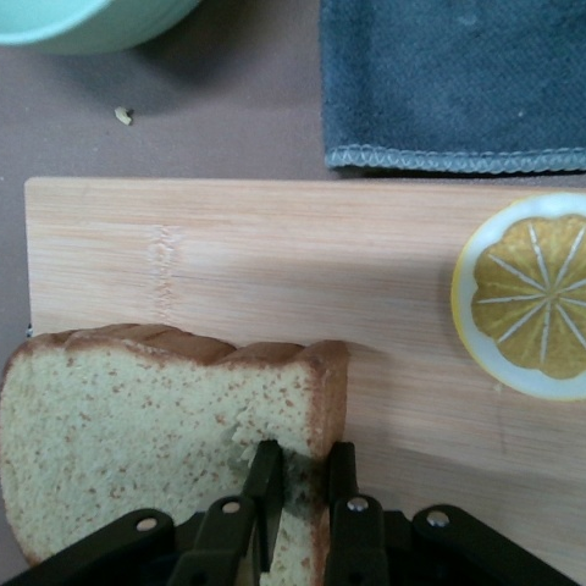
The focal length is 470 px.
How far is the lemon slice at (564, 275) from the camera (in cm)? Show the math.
Real span ≈ 5.8 cm
Opposite edges: (564, 193), (564, 398)
Span in the image = 398 - 193 = 205 px
Distance from the camera = focal length × real span / span in the image = 470 × 5.8 / 205 = 13.3 cm
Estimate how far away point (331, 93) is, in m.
0.150
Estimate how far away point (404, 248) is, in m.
0.147
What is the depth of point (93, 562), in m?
0.096
